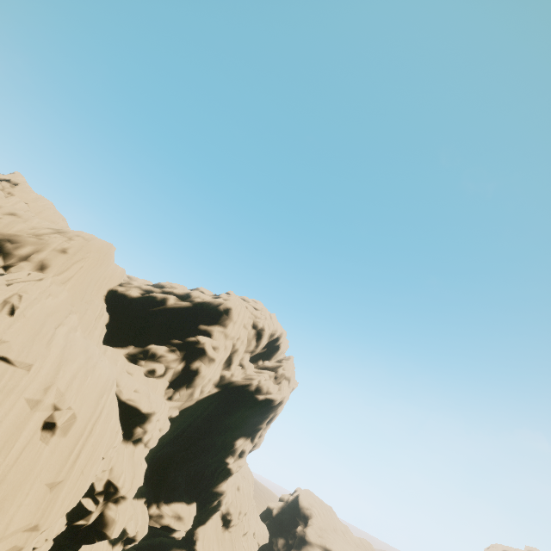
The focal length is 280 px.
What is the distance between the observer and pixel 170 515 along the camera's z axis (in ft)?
114

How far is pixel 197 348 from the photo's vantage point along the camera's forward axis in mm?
32000

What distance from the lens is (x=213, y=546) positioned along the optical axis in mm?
40438

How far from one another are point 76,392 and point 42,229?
18263mm

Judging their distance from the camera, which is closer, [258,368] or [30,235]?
[30,235]

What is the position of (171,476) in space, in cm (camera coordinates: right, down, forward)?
(-1365, 2645, 3625)

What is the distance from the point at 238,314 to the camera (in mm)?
37625

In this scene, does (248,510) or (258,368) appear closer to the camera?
(258,368)

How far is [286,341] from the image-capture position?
4872 cm

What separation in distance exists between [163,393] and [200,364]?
4971 millimetres

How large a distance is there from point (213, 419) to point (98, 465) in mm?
21104

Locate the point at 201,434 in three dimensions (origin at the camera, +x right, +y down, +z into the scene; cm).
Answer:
(-1004, 2140, 3712)

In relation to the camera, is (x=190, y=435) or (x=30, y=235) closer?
(x=30, y=235)

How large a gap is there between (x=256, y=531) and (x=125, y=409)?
52.2m

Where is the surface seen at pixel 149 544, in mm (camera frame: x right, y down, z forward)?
(-18270, 38971, 39906)

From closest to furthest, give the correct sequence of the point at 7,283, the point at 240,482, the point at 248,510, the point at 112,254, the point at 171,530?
the point at 7,283 → the point at 112,254 → the point at 171,530 → the point at 248,510 → the point at 240,482

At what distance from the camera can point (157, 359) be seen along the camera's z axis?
95.0ft

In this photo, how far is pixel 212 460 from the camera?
39.9 meters

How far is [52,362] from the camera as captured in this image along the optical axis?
52.8 ft

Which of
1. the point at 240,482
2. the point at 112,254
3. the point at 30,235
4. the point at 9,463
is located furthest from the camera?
the point at 240,482

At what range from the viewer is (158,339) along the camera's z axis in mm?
31281

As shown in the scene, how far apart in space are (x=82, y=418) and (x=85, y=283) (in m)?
14.1

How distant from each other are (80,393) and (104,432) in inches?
122
